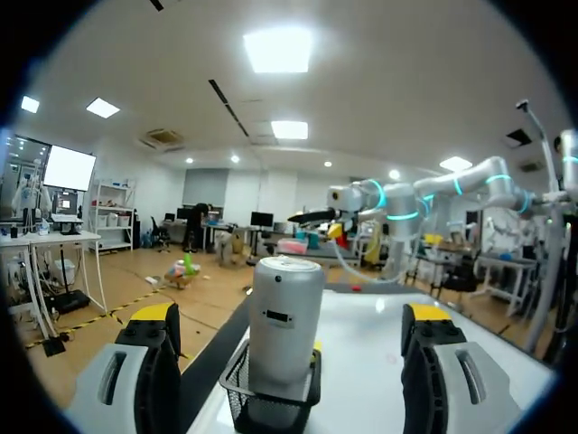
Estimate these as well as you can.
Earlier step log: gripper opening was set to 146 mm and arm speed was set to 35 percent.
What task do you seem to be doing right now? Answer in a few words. Handling a cylinder at a mesh basket
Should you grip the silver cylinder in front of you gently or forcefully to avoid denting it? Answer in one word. Gently
am i right that the surface at (231,242) is further from camera than the surface at (217,99)
(yes/no) yes
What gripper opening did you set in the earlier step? The gripper opening was set to 146 mm.
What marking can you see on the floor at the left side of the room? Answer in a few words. Yellow and black striped line
quick check: the surface at (160,259) or the spot at (284,312) closer to cam? The spot at (284,312) sits closer.
